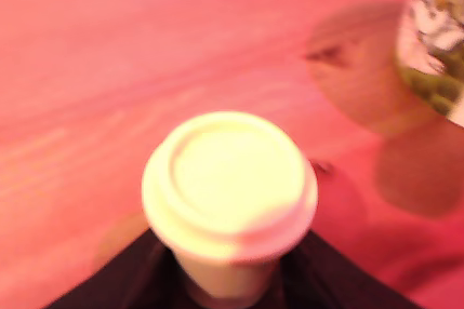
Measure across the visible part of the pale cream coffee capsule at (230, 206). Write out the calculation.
Real span ≈ 3.3 cm
Edges: (165, 244), (308, 162)
Span in the image = √((308 − 165)² + (244 − 162)²) = 165 px
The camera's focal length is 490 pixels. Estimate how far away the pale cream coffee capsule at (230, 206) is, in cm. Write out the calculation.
Depth = focal length × real span / span in the image = 490 × 3.3 / 165 = 9.8 cm
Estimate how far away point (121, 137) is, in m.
0.16
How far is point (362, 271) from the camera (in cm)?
9.5
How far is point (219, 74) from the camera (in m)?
0.18
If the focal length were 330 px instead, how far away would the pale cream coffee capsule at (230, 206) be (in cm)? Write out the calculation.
Depth = focal length × real span / span in the image = 330 × 3.3 / 165 = 6.6 cm
